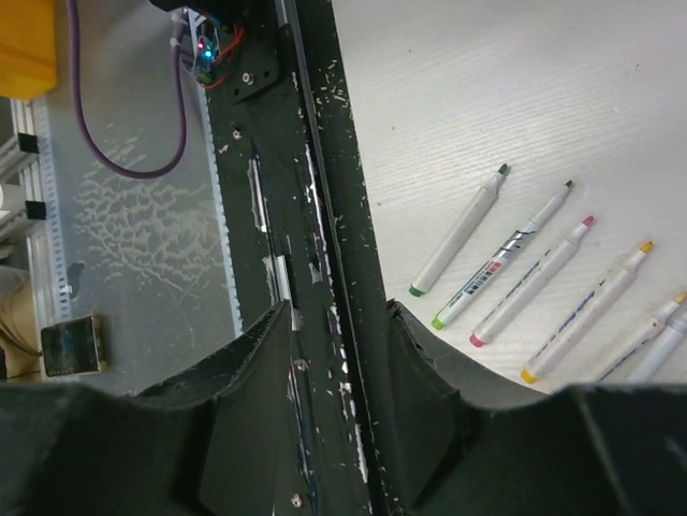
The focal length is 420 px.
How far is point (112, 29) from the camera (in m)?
0.536
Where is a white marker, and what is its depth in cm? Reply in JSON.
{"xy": [485, 198], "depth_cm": 28.7}
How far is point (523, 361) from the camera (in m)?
0.280
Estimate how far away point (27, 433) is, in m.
0.033
